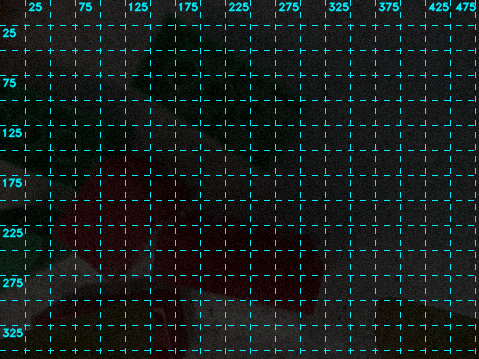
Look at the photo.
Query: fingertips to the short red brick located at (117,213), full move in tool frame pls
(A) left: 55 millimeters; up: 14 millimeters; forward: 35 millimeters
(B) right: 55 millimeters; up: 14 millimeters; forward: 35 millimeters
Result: (A)
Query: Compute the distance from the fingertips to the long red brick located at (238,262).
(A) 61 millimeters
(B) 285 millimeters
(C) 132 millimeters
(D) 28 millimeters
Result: (D)
